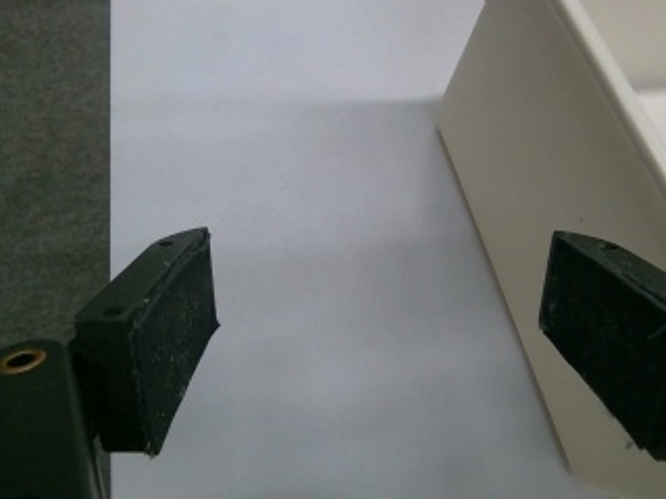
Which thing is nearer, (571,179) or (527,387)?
(571,179)

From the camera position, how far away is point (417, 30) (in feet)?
0.714

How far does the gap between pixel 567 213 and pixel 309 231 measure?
84 millimetres

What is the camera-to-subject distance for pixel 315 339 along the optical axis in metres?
0.150

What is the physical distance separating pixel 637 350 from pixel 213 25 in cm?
20.1

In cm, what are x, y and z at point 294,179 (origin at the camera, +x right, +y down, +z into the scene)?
(-1.5, -2.7, 17.4)

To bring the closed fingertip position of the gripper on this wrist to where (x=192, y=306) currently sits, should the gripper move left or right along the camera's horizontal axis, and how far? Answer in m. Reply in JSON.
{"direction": "left", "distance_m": 0.037}

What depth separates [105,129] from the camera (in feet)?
2.980

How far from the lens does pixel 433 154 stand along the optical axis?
0.614 ft

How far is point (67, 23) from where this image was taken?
1.003 metres

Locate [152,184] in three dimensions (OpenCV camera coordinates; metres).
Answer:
(-0.065, -0.024, 0.164)

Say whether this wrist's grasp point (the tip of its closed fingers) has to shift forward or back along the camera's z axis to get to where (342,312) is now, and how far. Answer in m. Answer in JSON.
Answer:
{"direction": "forward", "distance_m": 0.041}

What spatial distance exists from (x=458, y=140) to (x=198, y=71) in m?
0.110

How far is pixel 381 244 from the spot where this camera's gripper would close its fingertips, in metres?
0.055

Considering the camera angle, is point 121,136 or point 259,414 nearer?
point 259,414

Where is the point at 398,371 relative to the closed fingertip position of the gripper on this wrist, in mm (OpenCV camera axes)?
(12, 33, 36)

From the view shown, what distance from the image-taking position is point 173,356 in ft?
0.259

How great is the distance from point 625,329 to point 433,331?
0.287ft

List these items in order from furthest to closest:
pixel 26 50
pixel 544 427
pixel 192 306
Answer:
pixel 26 50 → pixel 544 427 → pixel 192 306

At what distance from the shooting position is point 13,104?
90.4cm

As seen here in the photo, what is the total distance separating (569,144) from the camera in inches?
4.61

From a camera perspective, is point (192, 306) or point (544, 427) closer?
point (192, 306)

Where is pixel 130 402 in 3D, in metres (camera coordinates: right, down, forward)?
(-0.030, 0.023, 0.067)

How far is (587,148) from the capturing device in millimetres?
111

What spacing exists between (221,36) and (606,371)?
0.193 meters

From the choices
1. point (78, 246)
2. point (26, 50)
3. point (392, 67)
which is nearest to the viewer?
point (392, 67)
